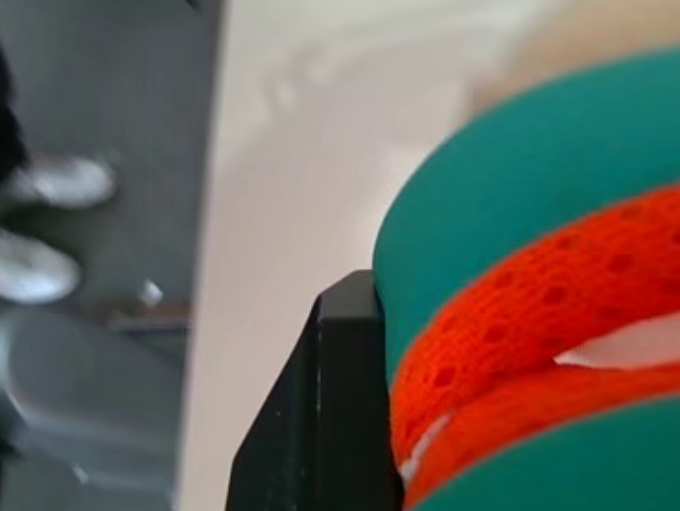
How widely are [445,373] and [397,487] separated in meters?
0.01

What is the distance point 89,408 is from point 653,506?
442 millimetres

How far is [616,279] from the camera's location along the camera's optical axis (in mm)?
62

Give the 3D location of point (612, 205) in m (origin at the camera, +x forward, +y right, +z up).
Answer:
(0.061, 0.023, 0.004)

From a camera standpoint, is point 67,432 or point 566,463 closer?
point 566,463

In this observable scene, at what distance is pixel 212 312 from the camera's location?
1.024 ft

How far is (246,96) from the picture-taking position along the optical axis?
386 millimetres

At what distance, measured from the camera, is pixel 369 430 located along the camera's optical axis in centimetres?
6.4

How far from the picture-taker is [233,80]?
393mm

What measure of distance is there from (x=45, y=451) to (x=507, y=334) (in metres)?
0.45

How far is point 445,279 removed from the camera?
66 mm

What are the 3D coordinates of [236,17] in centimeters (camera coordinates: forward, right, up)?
(42.4, -6.1, 14.1)

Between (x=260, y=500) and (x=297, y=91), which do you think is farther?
(x=297, y=91)

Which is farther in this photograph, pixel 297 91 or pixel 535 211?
pixel 297 91

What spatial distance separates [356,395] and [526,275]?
0.02m

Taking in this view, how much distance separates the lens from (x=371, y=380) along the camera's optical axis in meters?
0.07

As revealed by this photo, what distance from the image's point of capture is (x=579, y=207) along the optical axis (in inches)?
2.41

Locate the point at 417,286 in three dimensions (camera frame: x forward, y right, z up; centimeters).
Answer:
(6.9, 0.7, -0.3)

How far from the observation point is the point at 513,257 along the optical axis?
0.06 m

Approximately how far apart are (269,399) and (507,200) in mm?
31
